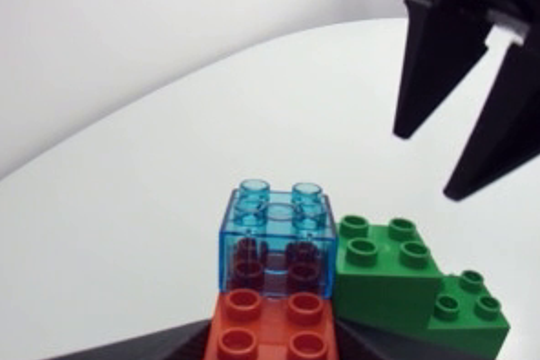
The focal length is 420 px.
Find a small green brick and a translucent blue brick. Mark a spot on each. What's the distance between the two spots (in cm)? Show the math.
Small green brick: at (387, 285), depth ~ 11.1 cm
Translucent blue brick: at (278, 231), depth ~ 11.1 cm
Offset across the image ~ 3.4 cm
Depth offset = 11.1 - 11.1 = 0.0 cm
Straight-line distance = sqrt(offset across the image**2 + depth offset**2) = sqrt(3.4**2 + 0.0**2) = 3.4 cm
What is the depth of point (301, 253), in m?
0.110
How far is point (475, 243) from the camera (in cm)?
31.8
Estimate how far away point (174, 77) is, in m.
0.747
